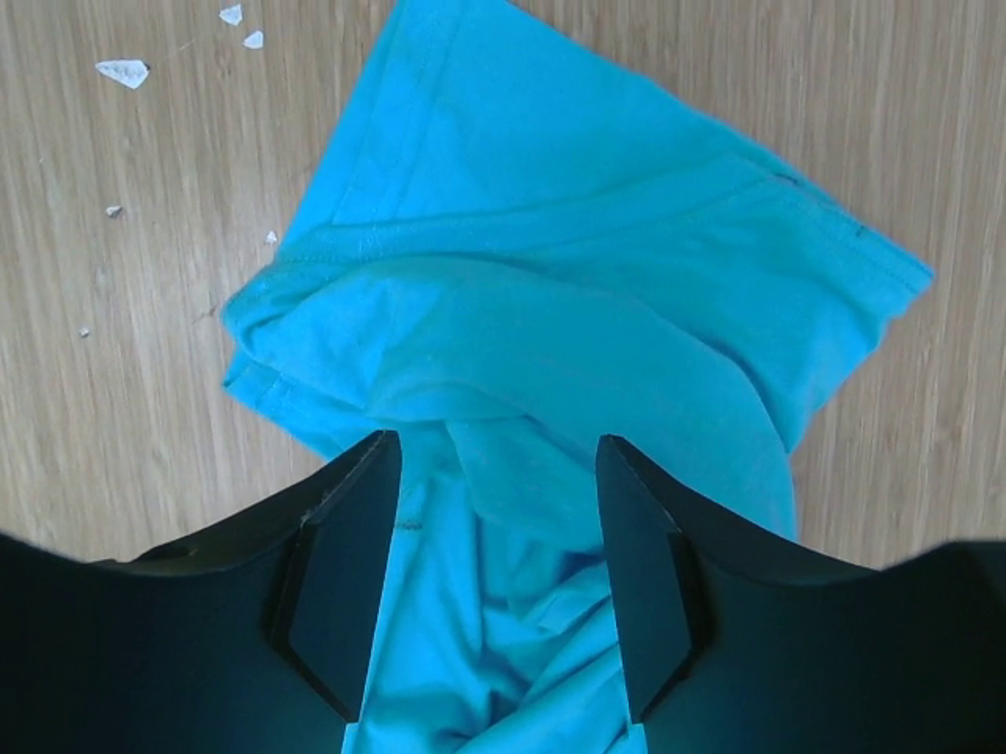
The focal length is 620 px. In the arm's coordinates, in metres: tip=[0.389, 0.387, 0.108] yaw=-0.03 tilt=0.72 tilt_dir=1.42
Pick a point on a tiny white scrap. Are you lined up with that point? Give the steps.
Tiny white scrap: at (131, 74)
Where the gripper would land if lowered straight down: (481, 411)
Error right in the image: about -0.117 m
Error up in the image: about 0.111 m
Image right, in the arm's axes = (cos(yaw), sin(yaw)) = (cos(-0.03), sin(-0.03)) = (1.000, -0.030)
Image up, in the arm's axes = (-sin(yaw), cos(yaw)) = (0.030, 1.000)
Move = error right * image right + error up * image up = -0.117 * (1.000, -0.030) + 0.111 * (0.030, 1.000) = (-0.114, 0.115) m
Goal = tip + move = (0.389, 0.387) + (-0.114, 0.115) = (0.275, 0.502) m
Distance to move = sqrt((-0.114)^2 + 0.115^2) = 0.162 m
Lined up (within 0.02 m)? 0.162 >= 0.02, so no
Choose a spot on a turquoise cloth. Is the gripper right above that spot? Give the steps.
Turquoise cloth: at (536, 259)
Where the gripper would land if lowered straight down: (481, 411)
Error right in the image: about 0.022 m
Error up in the image: about 0.049 m
Image right, in the arm's axes = (cos(yaw), sin(yaw)) = (cos(-0.03), sin(-0.03)) = (1.000, -0.030)
Image up, in the arm's axes = (-sin(yaw), cos(yaw)) = (0.030, 1.000)
Move = error right * image right + error up * image up = 0.022 * (1.000, -0.030) + 0.049 * (0.030, 1.000) = (0.023, 0.048) m
Goal = tip + move = (0.389, 0.387) + (0.023, 0.048) = (0.412, 0.435) m
Distance to move = sqrt(0.023^2 + 0.048^2) = 0.053 m
Lined up (within 0.02 m)? 0.053 >= 0.02, so no
